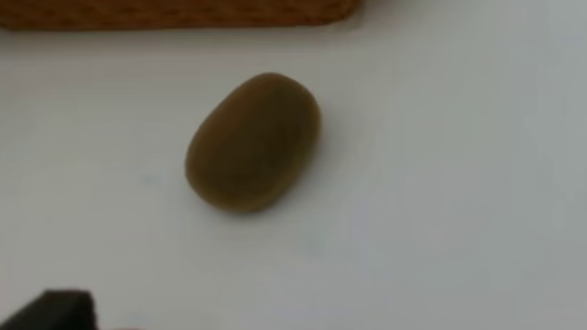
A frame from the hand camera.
(1) I'm wondering whether the brown kiwi located at (252, 145) is less wide than 20 cm. Write 1 for yes and 0 for no.
Solution: 1
(2) How far away from the viewer does the brown kiwi located at (252, 145) sit (cm)?
Solution: 45.4
